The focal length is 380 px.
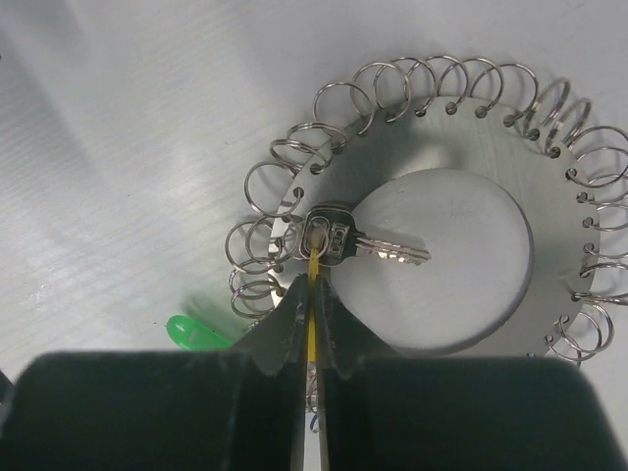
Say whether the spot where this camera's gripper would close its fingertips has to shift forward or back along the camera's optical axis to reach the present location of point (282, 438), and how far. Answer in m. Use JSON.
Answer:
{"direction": "back", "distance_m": 0.091}

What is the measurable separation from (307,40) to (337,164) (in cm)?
4.6

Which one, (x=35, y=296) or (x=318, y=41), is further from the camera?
(x=35, y=296)

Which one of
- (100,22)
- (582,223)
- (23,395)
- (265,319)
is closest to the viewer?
(23,395)

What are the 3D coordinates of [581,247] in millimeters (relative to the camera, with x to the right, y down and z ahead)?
(115, 3, 163)

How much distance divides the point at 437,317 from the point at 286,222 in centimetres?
8.1

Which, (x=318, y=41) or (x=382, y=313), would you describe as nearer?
(x=318, y=41)

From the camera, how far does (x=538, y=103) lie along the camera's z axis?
14.5 cm

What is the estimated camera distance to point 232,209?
15.9 cm

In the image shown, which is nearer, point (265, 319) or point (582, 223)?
point (265, 319)

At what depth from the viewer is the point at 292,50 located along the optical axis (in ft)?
0.46

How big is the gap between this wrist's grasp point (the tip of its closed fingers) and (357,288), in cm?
2.9

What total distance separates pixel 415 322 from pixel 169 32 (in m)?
0.15

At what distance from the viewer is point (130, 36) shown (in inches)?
5.46

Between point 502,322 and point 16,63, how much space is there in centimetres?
22.6

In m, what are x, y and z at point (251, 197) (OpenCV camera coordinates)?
(-0.026, -0.018, 0.157)

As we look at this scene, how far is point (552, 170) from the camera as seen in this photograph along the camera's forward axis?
0.15m

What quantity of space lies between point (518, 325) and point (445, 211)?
0.07 metres

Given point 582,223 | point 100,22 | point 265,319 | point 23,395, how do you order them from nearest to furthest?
point 23,395 → point 265,319 → point 100,22 → point 582,223

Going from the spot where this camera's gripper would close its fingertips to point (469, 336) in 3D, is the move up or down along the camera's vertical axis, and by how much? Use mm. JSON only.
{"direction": "down", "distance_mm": 27}

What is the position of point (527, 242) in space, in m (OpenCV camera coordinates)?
(0.091, 0.001, 0.162)

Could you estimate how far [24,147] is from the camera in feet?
0.50

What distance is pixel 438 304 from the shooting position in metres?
0.17

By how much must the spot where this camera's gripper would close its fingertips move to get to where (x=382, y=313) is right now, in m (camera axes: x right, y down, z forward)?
(0.032, 0.015, 0.024)

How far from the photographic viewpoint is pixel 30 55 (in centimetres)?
14.1

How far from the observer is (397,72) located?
142mm

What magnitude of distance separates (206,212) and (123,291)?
56 millimetres
